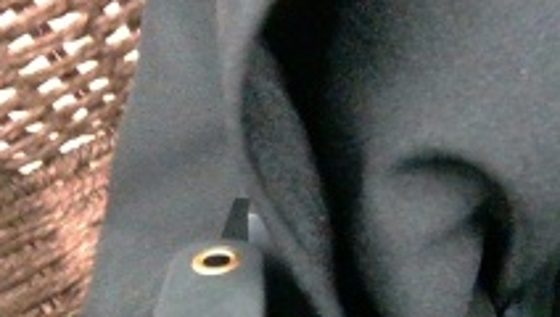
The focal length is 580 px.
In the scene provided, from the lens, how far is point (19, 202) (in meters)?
0.235

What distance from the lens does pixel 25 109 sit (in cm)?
20.7

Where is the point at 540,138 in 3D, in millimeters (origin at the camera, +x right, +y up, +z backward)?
(30, 2, -64)

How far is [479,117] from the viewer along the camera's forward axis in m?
0.066

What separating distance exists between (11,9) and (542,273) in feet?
0.526

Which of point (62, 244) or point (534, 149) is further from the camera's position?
point (62, 244)

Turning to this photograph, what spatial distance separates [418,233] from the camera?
0.070 metres

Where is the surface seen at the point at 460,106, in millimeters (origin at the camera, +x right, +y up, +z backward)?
(22, 6, -66)

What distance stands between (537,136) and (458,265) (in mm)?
19

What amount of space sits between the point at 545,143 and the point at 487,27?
0.015m

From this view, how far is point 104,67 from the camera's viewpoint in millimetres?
210

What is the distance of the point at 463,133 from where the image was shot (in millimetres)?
66

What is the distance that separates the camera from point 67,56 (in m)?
0.196

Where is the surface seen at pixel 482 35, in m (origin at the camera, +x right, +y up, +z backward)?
(0.024, 0.014, -0.065)

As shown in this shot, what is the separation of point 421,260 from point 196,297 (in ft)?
0.089

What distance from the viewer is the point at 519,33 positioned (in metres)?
0.063

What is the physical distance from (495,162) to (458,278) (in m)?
0.016

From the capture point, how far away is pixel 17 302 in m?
0.219
